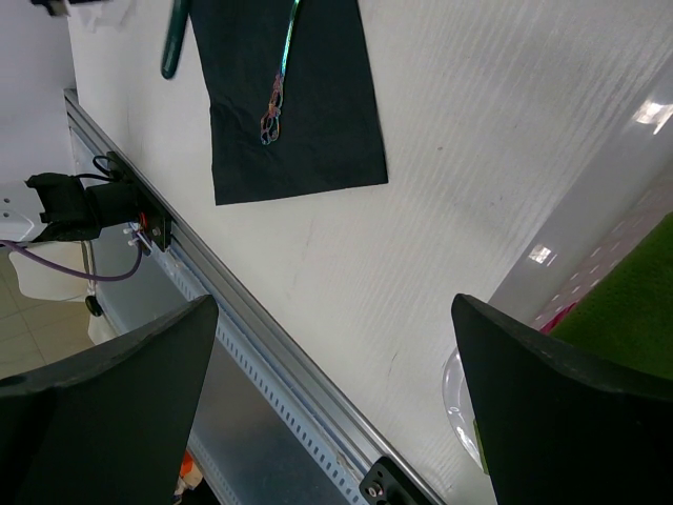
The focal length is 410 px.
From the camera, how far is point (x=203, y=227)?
About 51.3 cm.
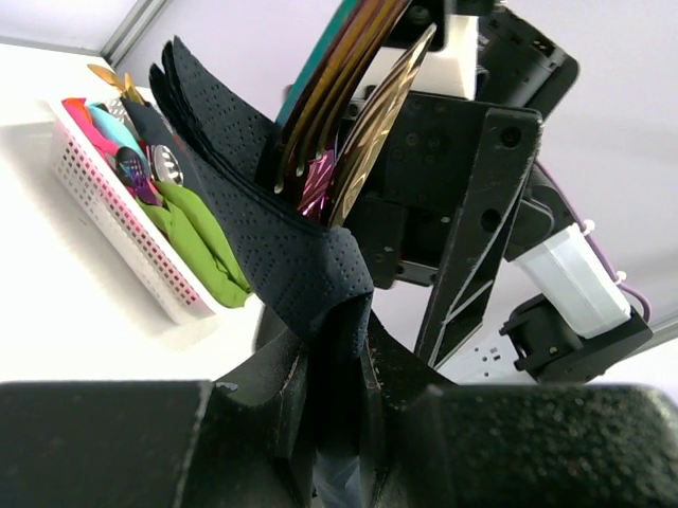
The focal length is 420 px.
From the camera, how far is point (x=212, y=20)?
About 75.9 cm.
